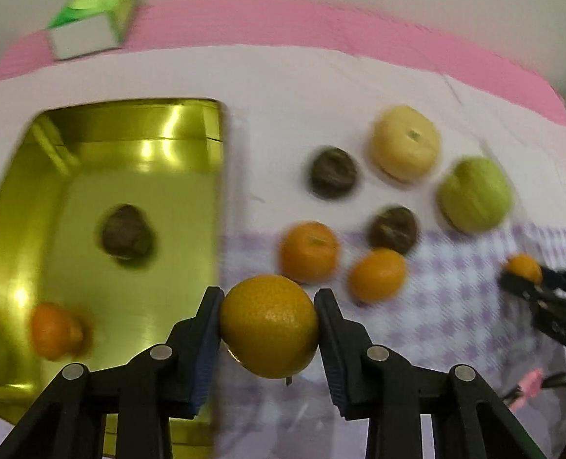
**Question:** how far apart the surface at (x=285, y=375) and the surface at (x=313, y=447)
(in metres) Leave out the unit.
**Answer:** 0.109

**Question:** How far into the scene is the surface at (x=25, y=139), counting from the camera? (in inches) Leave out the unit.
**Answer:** 6.7

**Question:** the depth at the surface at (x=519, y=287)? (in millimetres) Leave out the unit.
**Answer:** 199

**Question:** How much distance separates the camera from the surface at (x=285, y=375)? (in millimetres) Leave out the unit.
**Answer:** 103

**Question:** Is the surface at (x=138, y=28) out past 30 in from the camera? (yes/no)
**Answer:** no

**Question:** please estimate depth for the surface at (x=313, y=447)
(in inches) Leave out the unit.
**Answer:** 6.3

